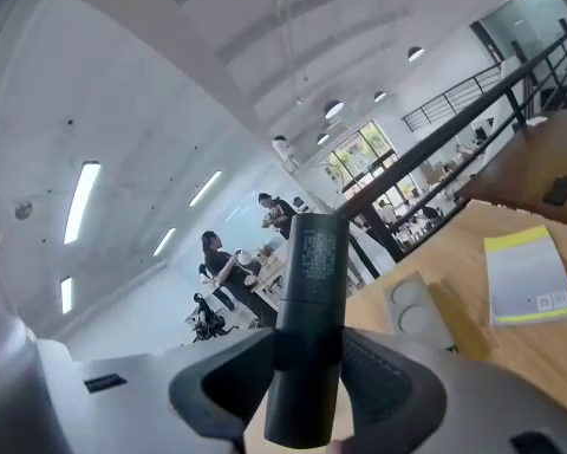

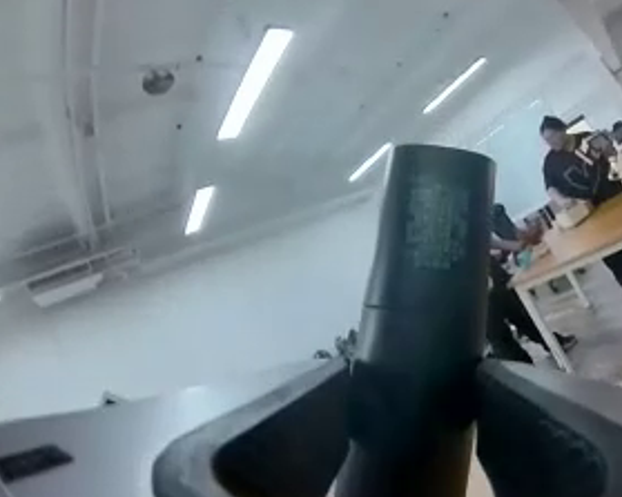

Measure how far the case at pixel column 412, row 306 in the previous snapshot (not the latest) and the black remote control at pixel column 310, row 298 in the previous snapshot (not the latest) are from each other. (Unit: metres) approx. 0.40m
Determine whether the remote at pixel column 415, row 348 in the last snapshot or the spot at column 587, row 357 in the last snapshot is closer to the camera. the remote at pixel column 415, row 348 in the last snapshot
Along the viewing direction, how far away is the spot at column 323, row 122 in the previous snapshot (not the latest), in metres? approx. 5.81m
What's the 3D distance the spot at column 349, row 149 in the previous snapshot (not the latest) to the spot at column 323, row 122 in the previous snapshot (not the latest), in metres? approx. 1.42m
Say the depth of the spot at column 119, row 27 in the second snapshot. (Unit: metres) approx. 2.24m
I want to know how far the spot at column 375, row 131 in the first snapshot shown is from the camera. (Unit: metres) approx. 5.87m
